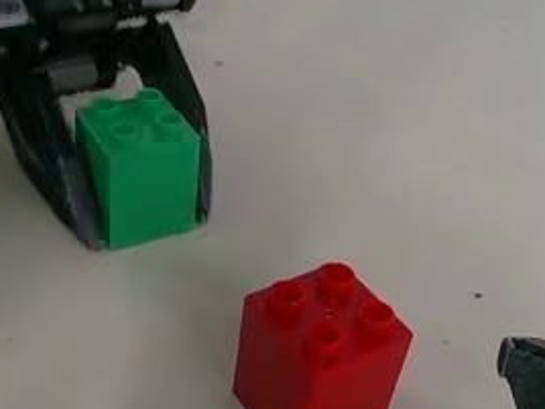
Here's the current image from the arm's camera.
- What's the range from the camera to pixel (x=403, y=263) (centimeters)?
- 26.9 cm
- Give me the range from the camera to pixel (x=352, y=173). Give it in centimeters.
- 30.9 cm
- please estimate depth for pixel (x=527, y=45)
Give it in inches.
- 16.6 in
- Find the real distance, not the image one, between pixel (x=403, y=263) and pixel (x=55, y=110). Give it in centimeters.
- 12.5 cm
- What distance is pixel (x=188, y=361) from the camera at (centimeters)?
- 22.2 cm
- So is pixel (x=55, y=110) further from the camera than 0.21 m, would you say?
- yes
